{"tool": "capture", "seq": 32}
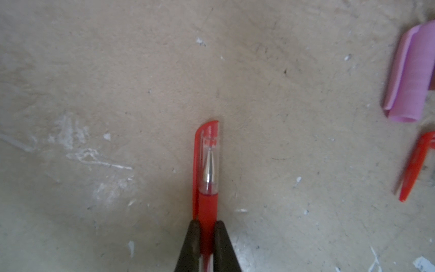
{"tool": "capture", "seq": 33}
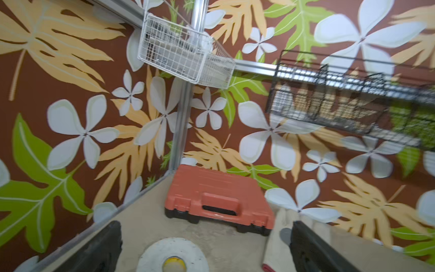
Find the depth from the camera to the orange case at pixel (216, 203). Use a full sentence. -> The camera sees the orange case at pixel (216, 203) at a depth of 42.6 centimeters.
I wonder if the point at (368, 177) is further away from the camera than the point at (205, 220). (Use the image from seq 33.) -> Yes.
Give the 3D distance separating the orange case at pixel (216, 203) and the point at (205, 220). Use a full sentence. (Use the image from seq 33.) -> Measured point to point, the orange case at pixel (216, 203) and the point at (205, 220) are 4.8 centimeters apart.
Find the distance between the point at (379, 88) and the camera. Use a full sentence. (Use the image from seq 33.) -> The distance between the lens and the point at (379, 88) is 44.3 centimeters.
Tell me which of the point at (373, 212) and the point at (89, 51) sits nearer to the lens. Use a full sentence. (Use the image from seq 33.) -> For the point at (373, 212) versus the point at (89, 51), closer to the camera is the point at (89, 51).
